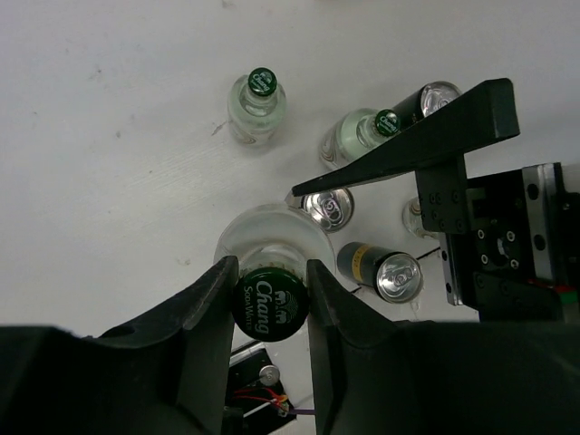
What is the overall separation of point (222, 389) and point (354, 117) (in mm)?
331

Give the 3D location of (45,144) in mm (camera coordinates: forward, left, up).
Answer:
(453, 311, 102)

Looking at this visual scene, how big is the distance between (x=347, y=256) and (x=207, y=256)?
0.621 feet

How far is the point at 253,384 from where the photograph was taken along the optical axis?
1.638ft

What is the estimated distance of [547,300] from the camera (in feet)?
0.423

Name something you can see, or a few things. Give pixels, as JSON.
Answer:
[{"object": "clear bottle", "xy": [272, 240]}]

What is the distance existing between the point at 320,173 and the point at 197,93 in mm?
203

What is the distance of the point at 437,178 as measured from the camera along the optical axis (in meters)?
0.185

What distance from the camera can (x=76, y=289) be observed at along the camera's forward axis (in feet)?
1.509

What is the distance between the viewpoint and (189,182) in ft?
1.582

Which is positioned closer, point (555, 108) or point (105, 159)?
point (105, 159)

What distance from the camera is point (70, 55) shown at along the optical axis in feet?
1.499

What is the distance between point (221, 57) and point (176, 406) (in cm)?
49.9

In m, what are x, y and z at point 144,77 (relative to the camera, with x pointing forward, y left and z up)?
(0.472, 0.190, 0.195)

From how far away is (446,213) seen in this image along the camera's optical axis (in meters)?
0.181

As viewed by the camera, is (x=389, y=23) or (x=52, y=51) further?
(x=389, y=23)

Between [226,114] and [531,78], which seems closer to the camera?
[226,114]

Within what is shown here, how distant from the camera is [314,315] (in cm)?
10.7
